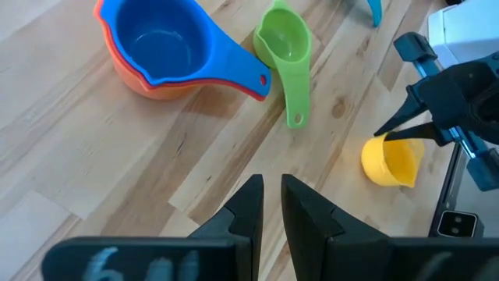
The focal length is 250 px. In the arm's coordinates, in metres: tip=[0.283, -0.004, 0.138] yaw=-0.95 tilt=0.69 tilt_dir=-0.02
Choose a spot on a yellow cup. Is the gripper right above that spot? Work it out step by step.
Yellow cup: pixel (391, 152)
Spot straight below the gripper: (192, 189)
Gap right in the image ≈ 0.264 m
Gap up in the image ≈ 0.049 m
Image right, in the arm's axes = (cos(yaw), sin(yaw)) = (cos(-0.95), sin(-0.95)) = (0.582, -0.813)
Image up, in the arm's axes = (-sin(yaw), cos(yaw)) = (0.813, 0.582)
Move = gap right · image right + gap up · image up = 0.264 · (0.582, -0.813) + 0.049 · (0.813, 0.582) = (0.193, -0.186) m
New position = tip + move = (0.283, -0.004) + (0.193, -0.186) = (0.476, -0.190) m
Distance to move = √(0.193² + (-0.186)²) = 0.268 m
Lined up (within 0.02 m)? 0.268 ≥ 0.02, so no
